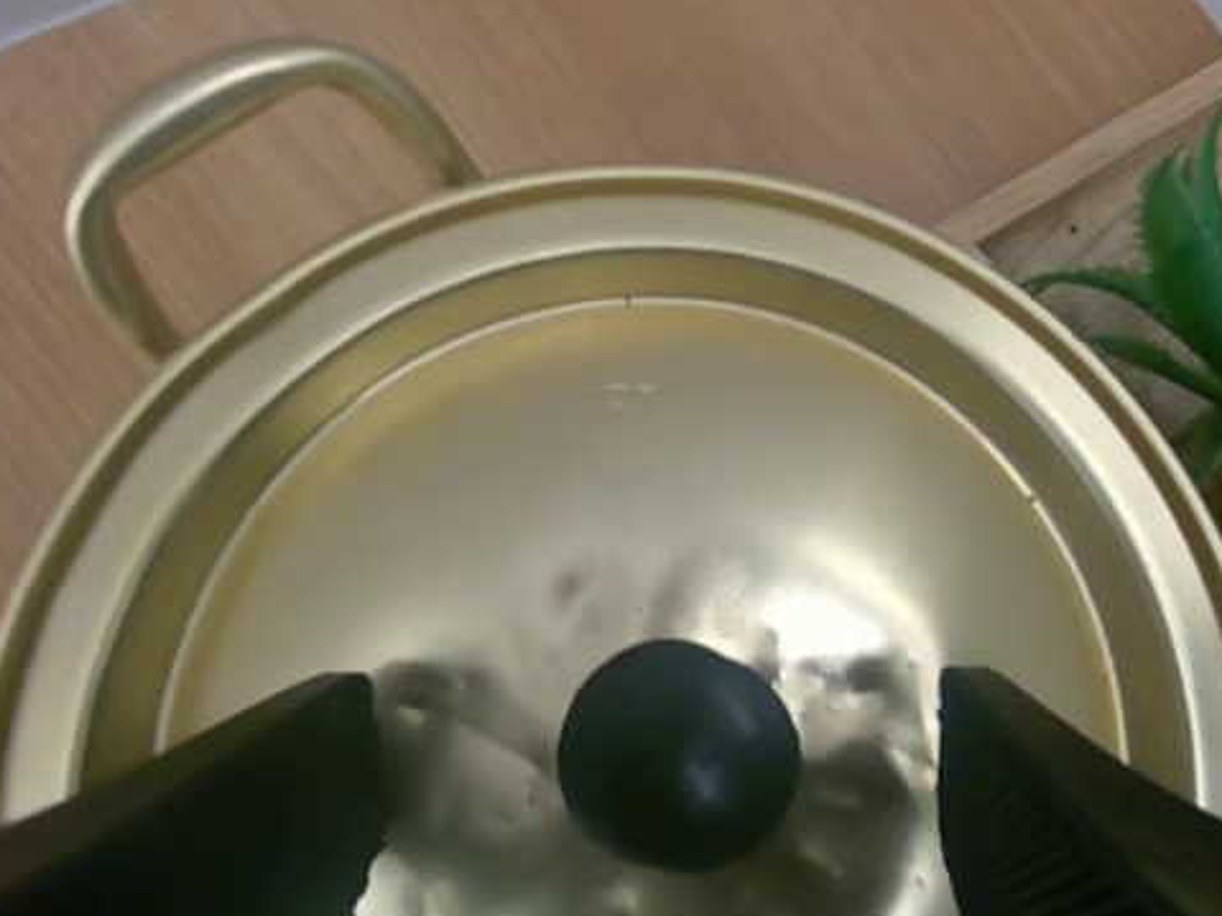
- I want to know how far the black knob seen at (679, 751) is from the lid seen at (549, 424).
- 5.8 cm
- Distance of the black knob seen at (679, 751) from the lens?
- 10.4 cm
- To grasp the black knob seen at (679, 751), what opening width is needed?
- 2.6 cm
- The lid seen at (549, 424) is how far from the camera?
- 14.4 cm
